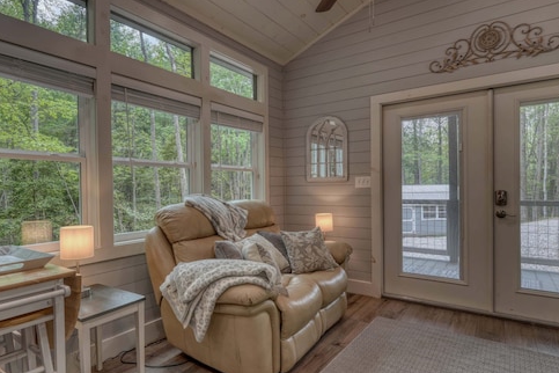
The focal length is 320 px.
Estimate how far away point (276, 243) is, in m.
2.91
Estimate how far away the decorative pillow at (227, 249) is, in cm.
247.8
